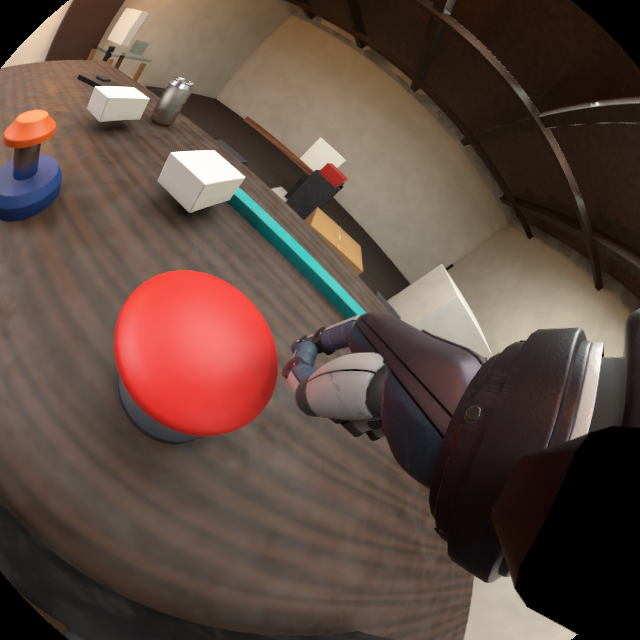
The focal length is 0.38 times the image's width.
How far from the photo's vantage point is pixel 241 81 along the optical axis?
3.058 m

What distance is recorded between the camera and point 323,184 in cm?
198.9

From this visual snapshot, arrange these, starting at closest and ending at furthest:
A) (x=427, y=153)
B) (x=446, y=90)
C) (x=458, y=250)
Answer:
(x=446, y=90) → (x=427, y=153) → (x=458, y=250)

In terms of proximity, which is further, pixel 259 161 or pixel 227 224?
pixel 259 161

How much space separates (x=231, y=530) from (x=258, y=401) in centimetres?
14.3

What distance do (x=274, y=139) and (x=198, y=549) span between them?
2.610 m

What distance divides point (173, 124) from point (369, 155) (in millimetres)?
4219

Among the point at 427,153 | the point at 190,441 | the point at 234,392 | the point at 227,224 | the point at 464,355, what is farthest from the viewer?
the point at 427,153

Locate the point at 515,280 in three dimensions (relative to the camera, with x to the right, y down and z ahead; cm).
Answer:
(272.0, -55.0, 262.3)

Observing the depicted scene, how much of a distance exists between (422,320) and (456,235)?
3.136m

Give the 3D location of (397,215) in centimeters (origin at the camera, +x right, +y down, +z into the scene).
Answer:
(143.9, -194.0, 411.6)

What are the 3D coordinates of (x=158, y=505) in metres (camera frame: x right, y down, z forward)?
(-0.125, 0.143, 0.121)

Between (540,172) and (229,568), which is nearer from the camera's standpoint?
(229,568)

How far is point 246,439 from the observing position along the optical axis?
0.211 metres

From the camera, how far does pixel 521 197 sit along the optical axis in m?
2.618

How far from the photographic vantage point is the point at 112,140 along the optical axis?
23.6 cm

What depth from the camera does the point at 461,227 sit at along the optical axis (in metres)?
3.872

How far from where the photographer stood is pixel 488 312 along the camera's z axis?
273.6 cm

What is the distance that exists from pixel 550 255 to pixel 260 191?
3803mm

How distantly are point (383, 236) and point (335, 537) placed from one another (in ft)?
15.616

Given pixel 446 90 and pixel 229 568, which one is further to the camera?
pixel 446 90

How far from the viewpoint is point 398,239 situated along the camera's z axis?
172.10 inches

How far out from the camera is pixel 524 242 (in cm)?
285.8
